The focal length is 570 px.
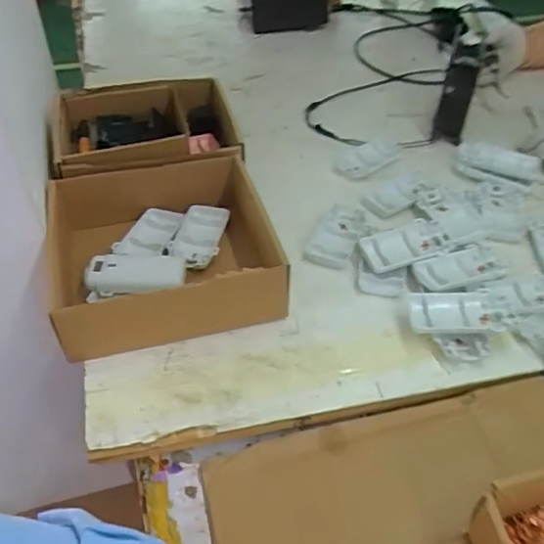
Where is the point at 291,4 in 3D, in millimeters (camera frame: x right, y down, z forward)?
(35, -492, 1047)

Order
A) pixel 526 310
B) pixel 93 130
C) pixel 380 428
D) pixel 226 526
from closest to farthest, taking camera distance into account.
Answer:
pixel 226 526 < pixel 380 428 < pixel 526 310 < pixel 93 130

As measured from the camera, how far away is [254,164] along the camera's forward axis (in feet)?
2.445

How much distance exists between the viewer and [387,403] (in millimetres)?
483

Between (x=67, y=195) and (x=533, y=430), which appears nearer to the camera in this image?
(x=533, y=430)

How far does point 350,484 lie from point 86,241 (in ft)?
1.235

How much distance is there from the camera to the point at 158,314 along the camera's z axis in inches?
19.05

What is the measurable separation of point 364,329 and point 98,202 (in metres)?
0.306

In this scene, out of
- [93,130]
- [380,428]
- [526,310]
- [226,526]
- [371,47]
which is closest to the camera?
[226,526]

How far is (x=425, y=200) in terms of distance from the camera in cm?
65.7

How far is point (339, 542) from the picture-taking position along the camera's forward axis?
0.416 metres

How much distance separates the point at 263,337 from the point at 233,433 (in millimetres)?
100

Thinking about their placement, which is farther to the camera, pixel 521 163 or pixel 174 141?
pixel 521 163

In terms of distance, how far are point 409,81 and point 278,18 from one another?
0.352 metres

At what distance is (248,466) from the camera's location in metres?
0.457

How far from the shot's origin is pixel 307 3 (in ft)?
3.472

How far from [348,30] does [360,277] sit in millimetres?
625

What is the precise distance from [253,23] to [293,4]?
0.089 metres

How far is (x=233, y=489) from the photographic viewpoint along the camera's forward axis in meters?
0.445

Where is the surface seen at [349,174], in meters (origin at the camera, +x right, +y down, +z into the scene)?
(0.095, -0.120, 0.699)

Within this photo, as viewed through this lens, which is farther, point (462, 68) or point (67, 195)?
point (462, 68)

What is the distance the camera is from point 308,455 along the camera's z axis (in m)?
0.461

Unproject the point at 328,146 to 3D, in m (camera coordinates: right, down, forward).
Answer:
(0.075, -0.168, 0.760)
